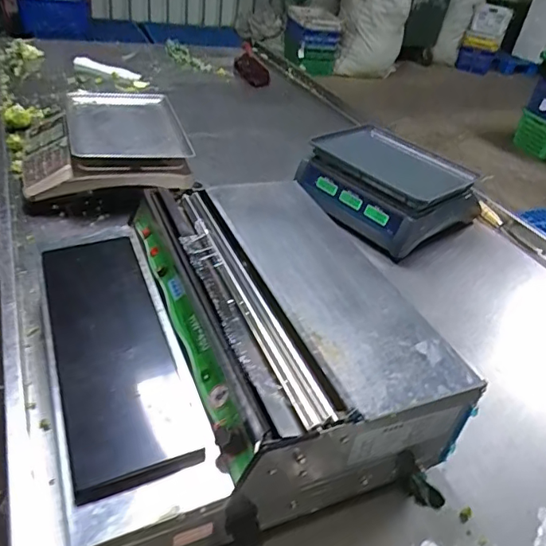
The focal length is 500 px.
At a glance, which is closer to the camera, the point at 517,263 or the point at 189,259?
the point at 189,259

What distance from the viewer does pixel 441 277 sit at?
1.020 meters

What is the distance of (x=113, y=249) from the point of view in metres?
0.736

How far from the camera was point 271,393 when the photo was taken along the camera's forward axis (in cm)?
48.7

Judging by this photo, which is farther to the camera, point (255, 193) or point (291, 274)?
point (255, 193)

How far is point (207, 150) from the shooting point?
1398mm

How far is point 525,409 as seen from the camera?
2.462 ft

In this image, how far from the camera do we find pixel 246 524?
504 millimetres

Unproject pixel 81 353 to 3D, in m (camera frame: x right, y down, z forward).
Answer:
(-0.223, 0.094, 0.585)

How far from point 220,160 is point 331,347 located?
0.962m

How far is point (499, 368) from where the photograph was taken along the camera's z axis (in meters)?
0.826

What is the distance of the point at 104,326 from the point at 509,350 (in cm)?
66.7

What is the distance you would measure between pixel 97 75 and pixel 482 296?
52.54 inches

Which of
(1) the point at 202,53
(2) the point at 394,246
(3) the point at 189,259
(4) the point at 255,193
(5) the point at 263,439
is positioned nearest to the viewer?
(5) the point at 263,439

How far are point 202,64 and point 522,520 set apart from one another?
213.7 cm

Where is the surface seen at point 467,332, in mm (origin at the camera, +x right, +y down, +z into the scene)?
(347, 106, 895)

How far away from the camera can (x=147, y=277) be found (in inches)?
27.33

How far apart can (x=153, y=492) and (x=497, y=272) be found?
33.00 inches

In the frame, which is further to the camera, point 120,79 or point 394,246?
point 120,79

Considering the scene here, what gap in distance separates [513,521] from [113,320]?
54.5cm

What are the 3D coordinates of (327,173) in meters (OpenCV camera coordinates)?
(0.121, -0.221, 1.109)

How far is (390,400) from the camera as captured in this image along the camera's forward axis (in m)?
0.510

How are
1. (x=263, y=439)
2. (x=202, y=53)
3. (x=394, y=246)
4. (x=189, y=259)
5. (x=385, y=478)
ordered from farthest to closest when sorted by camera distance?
1. (x=202, y=53)
2. (x=394, y=246)
3. (x=189, y=259)
4. (x=385, y=478)
5. (x=263, y=439)
